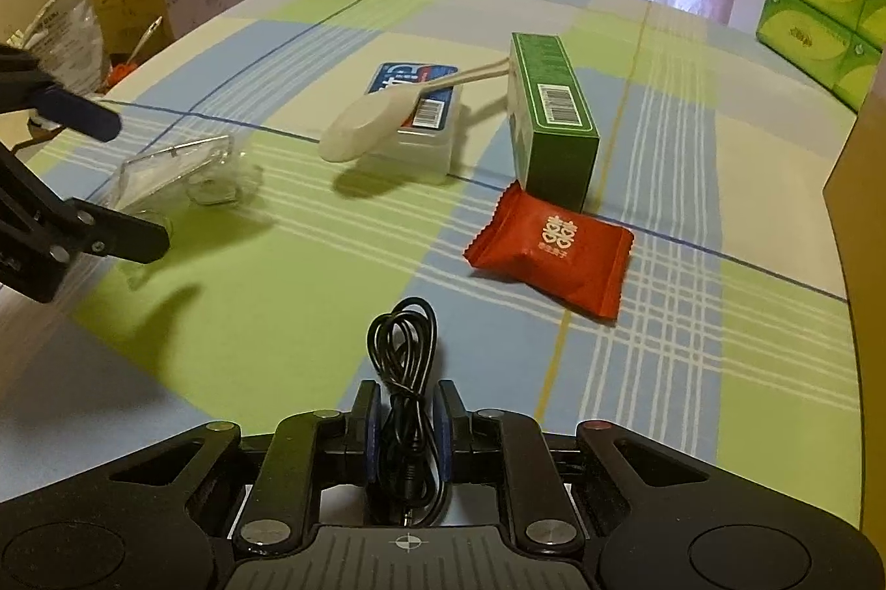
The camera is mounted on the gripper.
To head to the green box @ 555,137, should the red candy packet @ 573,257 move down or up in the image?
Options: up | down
up

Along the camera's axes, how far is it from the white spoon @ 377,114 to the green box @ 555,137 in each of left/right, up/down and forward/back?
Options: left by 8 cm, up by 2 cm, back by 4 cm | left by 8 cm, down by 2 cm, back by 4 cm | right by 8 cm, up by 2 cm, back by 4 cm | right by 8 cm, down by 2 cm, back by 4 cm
right by 8 cm, down by 2 cm, back by 4 cm

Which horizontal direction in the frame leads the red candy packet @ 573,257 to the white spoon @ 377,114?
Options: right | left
left

